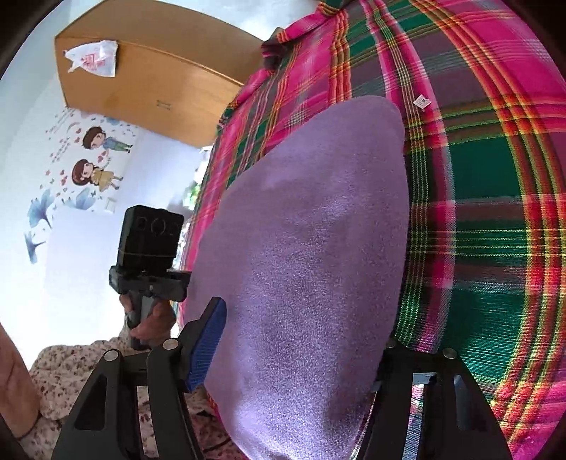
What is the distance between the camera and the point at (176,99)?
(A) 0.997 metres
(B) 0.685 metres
(A) 0.997 metres
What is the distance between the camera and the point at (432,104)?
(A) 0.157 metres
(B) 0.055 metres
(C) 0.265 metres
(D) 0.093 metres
(D) 0.093 metres
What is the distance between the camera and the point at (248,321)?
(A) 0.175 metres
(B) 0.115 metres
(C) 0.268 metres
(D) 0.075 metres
(B) 0.115 metres
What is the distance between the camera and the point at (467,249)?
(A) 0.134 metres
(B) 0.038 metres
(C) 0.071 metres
(C) 0.071 metres
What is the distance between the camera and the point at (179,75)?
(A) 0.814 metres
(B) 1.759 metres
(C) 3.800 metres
(A) 0.814 metres
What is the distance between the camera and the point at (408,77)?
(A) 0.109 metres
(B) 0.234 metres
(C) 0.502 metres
(A) 0.109 metres
